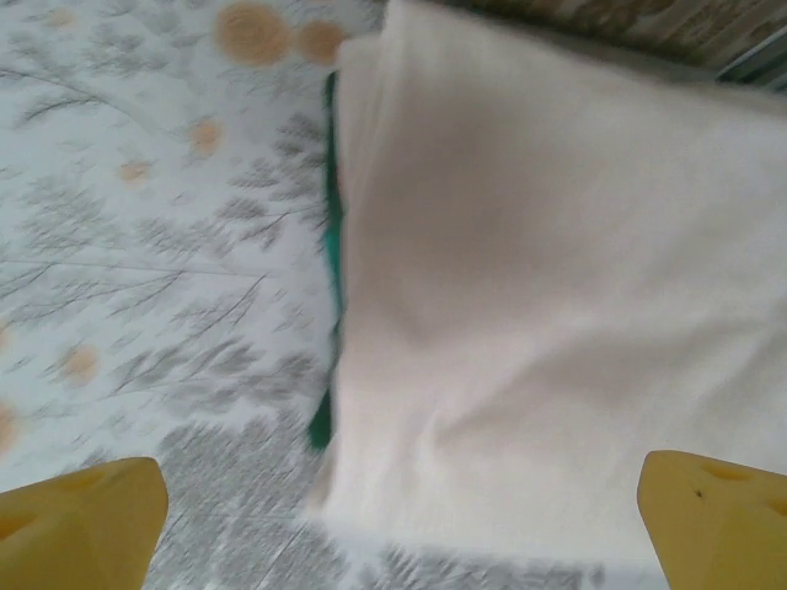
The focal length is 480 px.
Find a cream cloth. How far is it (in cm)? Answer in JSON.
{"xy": [567, 220], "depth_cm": 19.5}
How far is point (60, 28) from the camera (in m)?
0.245
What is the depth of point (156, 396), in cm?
23.2
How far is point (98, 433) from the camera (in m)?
0.223
